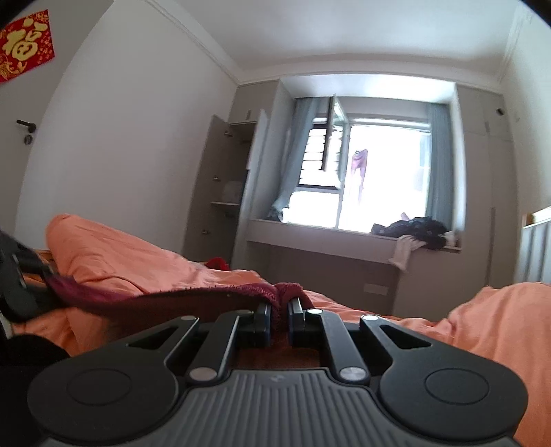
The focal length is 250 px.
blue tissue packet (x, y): Not in the image
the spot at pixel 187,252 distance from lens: 2.25 m
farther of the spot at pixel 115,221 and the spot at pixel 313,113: The spot at pixel 313,113
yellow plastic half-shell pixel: No yellow plastic half-shell in this image
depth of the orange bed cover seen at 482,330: 0.38 m
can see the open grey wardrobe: Yes
